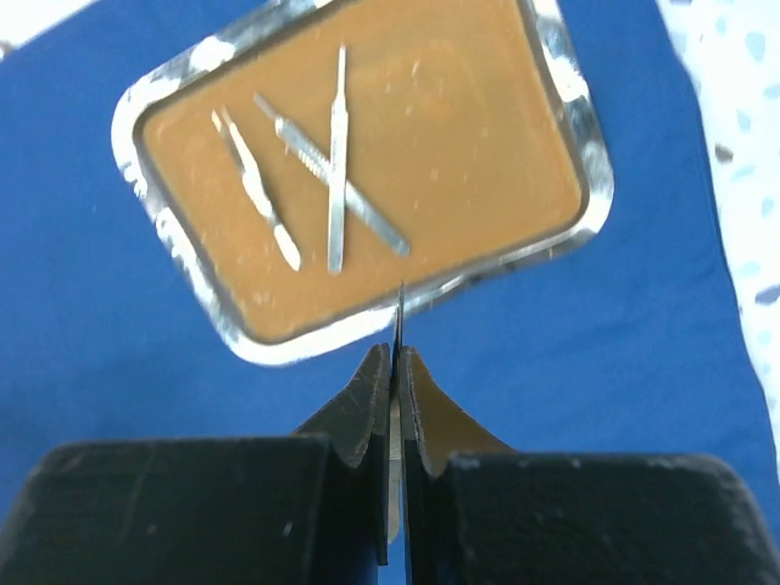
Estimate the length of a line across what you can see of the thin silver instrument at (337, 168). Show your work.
True size ≈ 12.9 cm
Opposite edges: (334, 272), (342, 45)
Apparent size = √((342 - 334)² + (272 - 45)²) = 227 px
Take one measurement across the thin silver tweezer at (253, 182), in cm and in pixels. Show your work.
True size ≈ 10.2 cm
Opposite edges: (220, 113), (295, 270)
Apparent size = √((295 - 220)² + (270 - 113)²) = 174 px
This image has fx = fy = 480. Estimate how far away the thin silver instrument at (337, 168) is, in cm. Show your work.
Distance from the camera = focal length × true size / apparent size = 480 × 12.9 / 227 = 27.3 cm
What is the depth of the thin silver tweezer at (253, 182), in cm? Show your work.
Distance from the camera = focal length × true size / apparent size = 480 × 10.2 / 174 = 28.1 cm
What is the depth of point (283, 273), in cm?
30.8
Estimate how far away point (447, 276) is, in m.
0.294
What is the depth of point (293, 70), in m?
0.267
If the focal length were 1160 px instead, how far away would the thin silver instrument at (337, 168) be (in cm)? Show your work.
Distance from the camera = focal length × true size / apparent size = 1160 × 12.9 / 227 = 65.9 cm
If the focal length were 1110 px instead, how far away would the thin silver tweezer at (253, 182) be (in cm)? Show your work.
Distance from the camera = focal length × true size / apparent size = 1110 × 10.2 / 174 = 65.1 cm
